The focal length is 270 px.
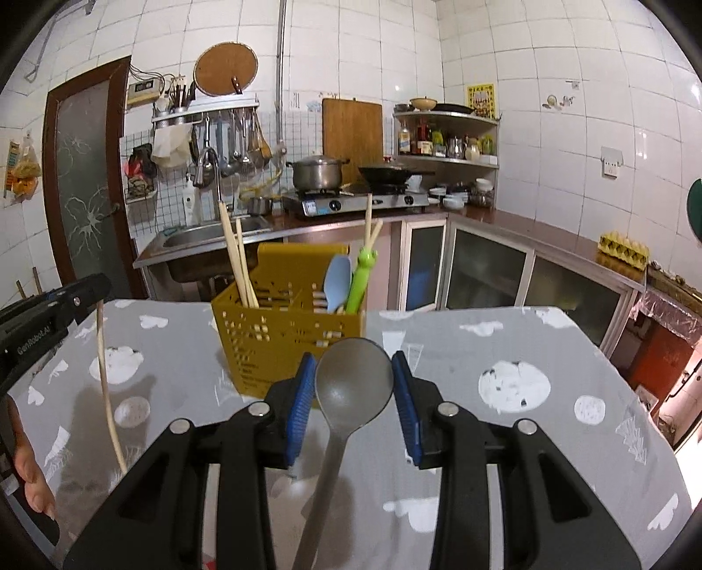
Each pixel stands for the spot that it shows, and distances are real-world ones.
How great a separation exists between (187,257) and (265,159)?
728 mm

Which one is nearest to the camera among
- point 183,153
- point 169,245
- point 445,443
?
point 445,443

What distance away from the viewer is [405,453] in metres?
0.23

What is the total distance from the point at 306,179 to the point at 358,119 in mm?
703

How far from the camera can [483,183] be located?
5.243 ft

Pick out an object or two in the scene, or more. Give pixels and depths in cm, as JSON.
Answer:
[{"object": "yellow perforated utensil caddy", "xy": [280, 337], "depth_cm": 24.9}, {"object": "green utensil", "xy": [362, 276], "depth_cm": 27.1}, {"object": "grey metal spoon", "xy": [351, 386], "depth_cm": 11.6}, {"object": "light blue spoon", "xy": [338, 280], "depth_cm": 29.0}]

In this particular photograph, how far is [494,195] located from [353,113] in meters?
1.11

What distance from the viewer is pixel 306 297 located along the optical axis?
31.3cm

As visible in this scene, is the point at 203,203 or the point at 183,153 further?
the point at 203,203

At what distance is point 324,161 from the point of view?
1.16 m

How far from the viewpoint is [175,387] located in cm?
28.9

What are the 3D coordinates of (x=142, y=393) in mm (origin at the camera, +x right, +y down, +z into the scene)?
(-287, 145, 267)

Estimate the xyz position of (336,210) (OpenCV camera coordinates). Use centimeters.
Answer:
(-6.9, -34.1, 115.6)

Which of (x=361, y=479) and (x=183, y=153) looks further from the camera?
(x=183, y=153)

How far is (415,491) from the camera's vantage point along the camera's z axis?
0.19 m

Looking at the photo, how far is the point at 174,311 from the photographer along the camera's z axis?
0.46m

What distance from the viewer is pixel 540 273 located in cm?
101.0

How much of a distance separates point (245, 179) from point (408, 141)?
112.7 centimetres
